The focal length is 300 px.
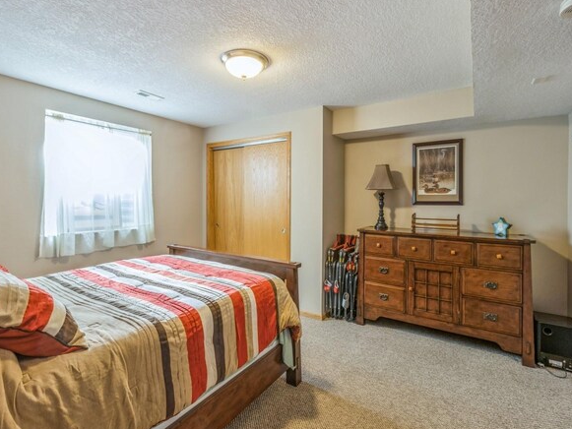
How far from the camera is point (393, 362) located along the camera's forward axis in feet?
8.16

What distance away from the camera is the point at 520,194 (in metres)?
3.01

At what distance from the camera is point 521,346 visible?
8.27 ft

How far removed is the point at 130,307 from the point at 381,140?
317 centimetres

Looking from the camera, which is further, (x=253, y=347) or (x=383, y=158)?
(x=383, y=158)

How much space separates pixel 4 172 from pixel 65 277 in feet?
4.32

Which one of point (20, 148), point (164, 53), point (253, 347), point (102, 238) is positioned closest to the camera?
point (253, 347)

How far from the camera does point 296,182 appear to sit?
356cm

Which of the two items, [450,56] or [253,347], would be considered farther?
[450,56]

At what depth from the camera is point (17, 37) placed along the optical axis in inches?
76.1

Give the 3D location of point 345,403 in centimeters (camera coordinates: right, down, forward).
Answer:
(38, 122, 196)

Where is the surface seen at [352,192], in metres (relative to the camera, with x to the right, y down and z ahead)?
(0.83, -0.28, 3.82)

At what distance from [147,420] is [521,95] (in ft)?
10.2

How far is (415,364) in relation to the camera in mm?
2463

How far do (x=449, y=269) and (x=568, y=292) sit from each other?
3.47 feet

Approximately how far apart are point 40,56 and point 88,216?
1518mm

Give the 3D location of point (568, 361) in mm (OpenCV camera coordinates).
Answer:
(2145, 1119, 2377)

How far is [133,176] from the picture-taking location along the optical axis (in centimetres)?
347

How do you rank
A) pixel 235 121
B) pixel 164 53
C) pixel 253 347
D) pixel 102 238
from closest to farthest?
pixel 253 347, pixel 164 53, pixel 102 238, pixel 235 121

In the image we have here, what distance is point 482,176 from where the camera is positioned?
316cm

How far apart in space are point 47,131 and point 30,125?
0.13 m

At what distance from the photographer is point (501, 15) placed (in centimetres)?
137

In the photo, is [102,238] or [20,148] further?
[102,238]
